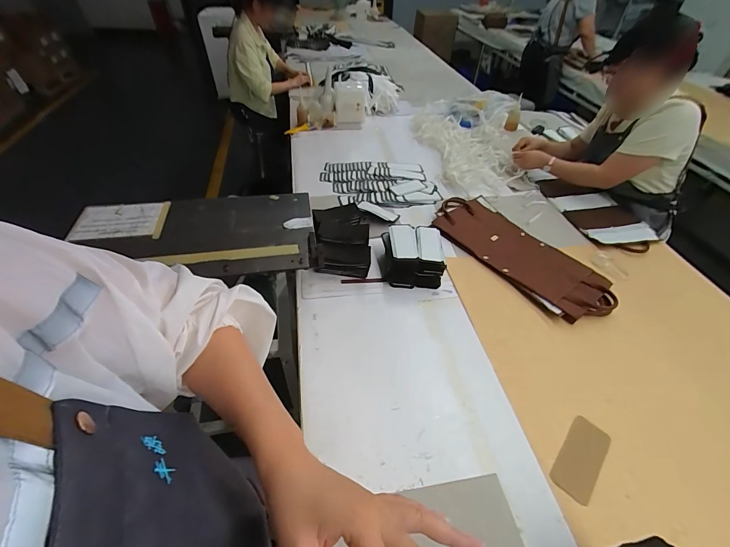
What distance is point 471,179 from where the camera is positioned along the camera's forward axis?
1.287m

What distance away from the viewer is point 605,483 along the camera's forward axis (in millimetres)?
617

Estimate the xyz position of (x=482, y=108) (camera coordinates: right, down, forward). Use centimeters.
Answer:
(57.6, -80.8, 160.9)

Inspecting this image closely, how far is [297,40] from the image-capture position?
217.7cm

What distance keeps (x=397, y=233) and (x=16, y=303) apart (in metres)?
0.842

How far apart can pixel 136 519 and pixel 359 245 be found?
0.790m

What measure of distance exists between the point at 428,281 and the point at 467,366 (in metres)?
0.256

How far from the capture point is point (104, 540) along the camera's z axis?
166 mm

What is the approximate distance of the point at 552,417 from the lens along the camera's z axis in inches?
27.80

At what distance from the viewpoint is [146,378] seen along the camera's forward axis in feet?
0.965

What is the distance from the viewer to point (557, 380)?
767mm

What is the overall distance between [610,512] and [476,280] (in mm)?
564

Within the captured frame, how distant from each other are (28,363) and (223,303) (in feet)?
0.524

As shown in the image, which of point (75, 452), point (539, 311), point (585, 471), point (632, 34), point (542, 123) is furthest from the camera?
point (542, 123)

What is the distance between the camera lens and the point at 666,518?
1.948 ft

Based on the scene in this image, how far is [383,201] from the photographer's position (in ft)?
3.960

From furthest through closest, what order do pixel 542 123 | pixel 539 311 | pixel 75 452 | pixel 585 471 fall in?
pixel 542 123 > pixel 539 311 > pixel 585 471 > pixel 75 452

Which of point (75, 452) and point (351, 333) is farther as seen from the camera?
point (351, 333)

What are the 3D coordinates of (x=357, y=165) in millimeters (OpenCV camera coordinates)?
(-30, -434, 1323)

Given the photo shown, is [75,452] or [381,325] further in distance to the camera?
[381,325]

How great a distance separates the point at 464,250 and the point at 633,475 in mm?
651

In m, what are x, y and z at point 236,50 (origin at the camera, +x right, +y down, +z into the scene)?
(-0.624, -1.085, 1.603)

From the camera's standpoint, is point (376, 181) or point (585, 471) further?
point (376, 181)
